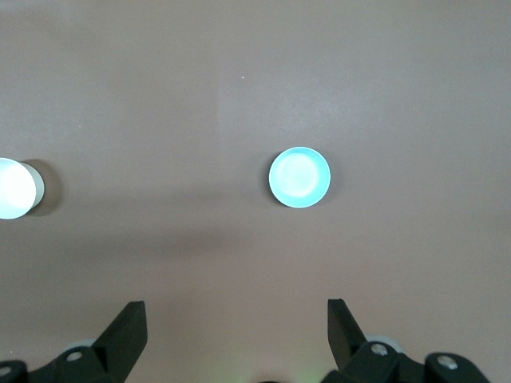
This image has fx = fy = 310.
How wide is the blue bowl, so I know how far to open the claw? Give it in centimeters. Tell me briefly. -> The true width of the blue bowl is 12.0 centimeters.
